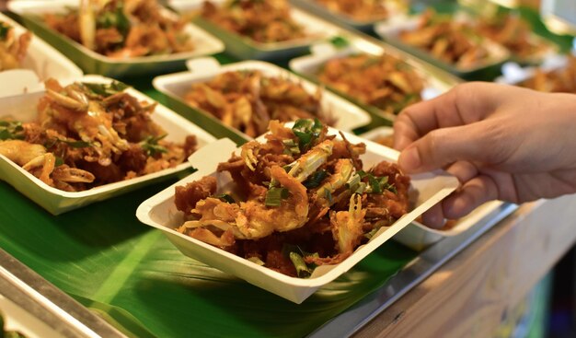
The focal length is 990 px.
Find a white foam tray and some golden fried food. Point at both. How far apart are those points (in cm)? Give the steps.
White foam tray: pixel (258, 273), depth ≈ 51.3 cm
Golden fried food: pixel (294, 200), depth ≈ 53.4 cm
Offset in the image plane ≈ 4.2 cm
Depth offset = 53.4 − 51.3 = 2.1 cm
Distance = √(offset in the image plane² + depth offset²) = √(4.2² + 2.1²) = 4.7 cm
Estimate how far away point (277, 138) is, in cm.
58.2
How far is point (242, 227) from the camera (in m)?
0.529
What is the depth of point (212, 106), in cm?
75.4
